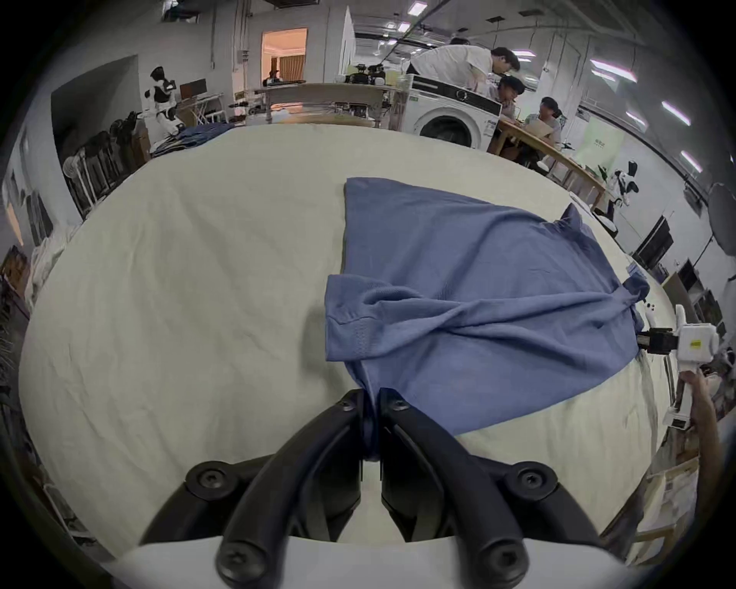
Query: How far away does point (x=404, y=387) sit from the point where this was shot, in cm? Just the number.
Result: 13.4
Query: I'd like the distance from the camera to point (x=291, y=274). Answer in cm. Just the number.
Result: 19.1
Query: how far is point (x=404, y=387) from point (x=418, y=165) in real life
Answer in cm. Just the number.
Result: 44.5
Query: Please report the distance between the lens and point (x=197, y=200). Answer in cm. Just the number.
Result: 25.1
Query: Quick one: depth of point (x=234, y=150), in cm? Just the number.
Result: 39.7
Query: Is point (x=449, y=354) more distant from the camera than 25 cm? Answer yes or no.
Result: No.
